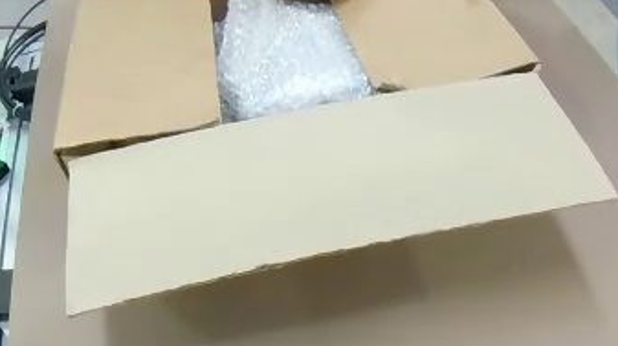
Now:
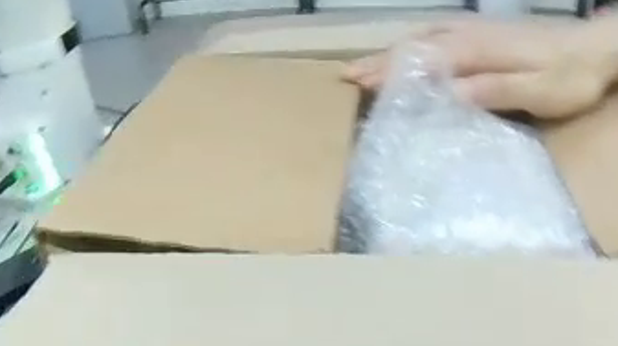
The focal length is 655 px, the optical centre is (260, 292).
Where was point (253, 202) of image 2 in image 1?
[171, 103]
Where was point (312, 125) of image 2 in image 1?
[188, 41]
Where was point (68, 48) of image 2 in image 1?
out of view
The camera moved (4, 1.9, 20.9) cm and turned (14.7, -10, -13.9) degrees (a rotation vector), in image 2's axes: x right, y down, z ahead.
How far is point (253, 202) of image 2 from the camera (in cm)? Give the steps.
Same point in image 1: (171, 103)
Lens distortion: too large to triangulate
Depth by eye: about 26.6 cm
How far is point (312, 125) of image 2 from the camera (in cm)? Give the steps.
Same point in image 1: (188, 41)
Lens distortion: too large to triangulate
Depth by eye: about 32.9 cm
